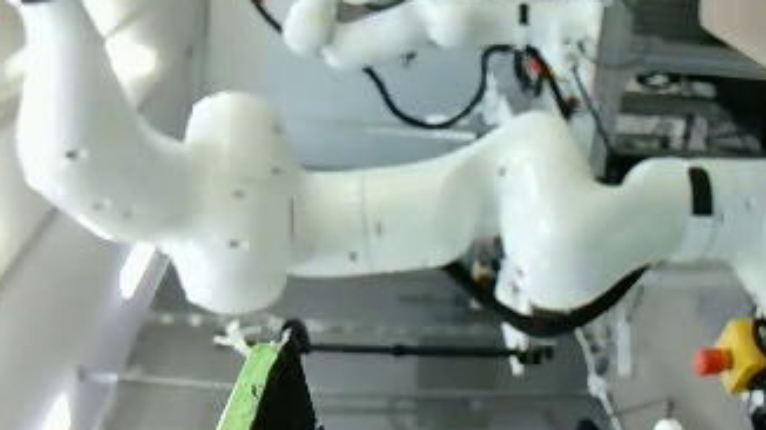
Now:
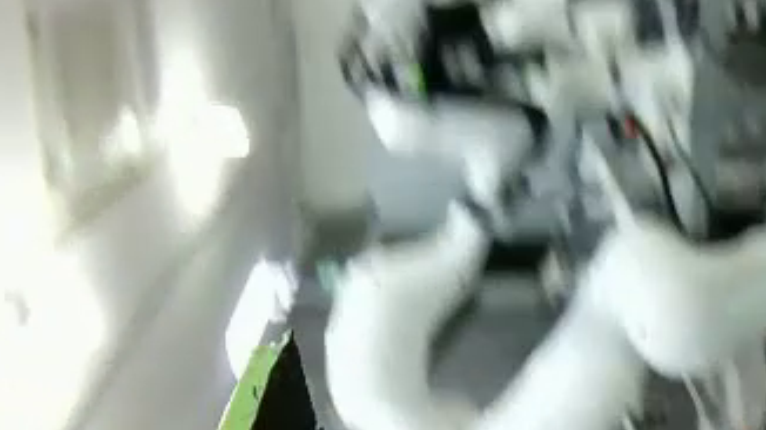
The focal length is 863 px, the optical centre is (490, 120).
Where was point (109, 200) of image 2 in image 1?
[12, 115]
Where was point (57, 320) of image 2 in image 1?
out of view
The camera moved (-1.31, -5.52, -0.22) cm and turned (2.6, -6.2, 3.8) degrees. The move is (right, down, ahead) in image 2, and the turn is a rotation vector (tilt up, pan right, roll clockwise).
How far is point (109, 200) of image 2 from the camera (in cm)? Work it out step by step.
In image 1: (12, 115)
Lens distortion: too large to triangulate
Depth by eye ~ 294.1 cm
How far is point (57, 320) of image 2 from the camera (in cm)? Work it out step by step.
In image 1: out of view, so can't triangulate
Depth by eye ~ 248.1 cm
